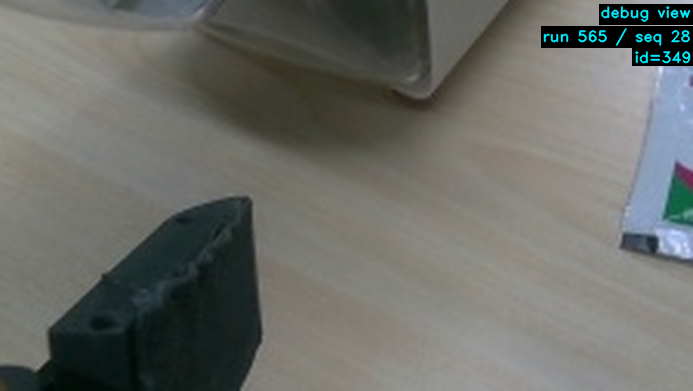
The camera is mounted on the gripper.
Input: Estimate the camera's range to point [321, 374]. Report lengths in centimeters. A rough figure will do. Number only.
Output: 17
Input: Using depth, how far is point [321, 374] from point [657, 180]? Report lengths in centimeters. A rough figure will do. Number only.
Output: 11
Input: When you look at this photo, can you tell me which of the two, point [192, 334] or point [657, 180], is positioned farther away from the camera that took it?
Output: point [657, 180]
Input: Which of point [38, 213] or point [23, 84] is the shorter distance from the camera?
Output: point [38, 213]
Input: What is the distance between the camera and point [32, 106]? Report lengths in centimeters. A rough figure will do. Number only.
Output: 26
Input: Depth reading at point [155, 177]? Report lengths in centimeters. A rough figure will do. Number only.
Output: 23
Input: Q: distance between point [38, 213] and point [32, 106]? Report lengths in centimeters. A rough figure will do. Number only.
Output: 6
